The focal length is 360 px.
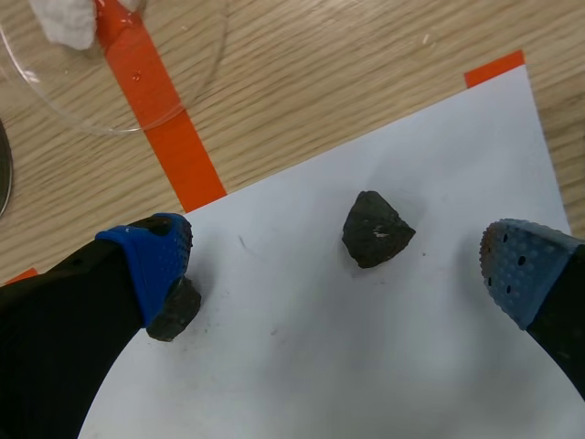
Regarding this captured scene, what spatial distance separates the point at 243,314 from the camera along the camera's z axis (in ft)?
0.52

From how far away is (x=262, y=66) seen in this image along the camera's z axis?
0.13m

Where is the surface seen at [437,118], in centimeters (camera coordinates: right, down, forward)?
(5.0, -3.8, 12.7)

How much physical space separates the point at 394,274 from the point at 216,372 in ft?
0.31

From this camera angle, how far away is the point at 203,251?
15.2 cm

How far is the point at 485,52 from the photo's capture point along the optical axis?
12.0 centimetres

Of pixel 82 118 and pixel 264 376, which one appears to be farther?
pixel 264 376

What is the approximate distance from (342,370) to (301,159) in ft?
0.31

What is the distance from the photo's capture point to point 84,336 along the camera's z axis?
0.239 ft

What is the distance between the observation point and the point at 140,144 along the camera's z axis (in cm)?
14.3

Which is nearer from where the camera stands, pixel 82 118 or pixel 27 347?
pixel 27 347

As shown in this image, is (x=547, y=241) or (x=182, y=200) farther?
(x=182, y=200)

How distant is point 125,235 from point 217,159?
6.2cm

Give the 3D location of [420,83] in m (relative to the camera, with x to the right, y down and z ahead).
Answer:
(0.043, -0.050, 0.125)

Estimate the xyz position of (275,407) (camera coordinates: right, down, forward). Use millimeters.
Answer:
(-10, 86, 169)

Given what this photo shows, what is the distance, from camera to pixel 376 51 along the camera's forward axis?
0.12 metres

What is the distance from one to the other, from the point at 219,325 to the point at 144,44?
0.12 m

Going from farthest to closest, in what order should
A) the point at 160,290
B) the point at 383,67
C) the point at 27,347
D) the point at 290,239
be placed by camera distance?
the point at 290,239 > the point at 383,67 > the point at 160,290 > the point at 27,347

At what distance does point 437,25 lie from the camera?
119 mm

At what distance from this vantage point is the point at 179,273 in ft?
0.36

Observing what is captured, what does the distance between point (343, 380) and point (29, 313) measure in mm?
132

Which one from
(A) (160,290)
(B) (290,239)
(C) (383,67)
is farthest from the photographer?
(B) (290,239)

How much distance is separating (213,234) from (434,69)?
10.4 centimetres
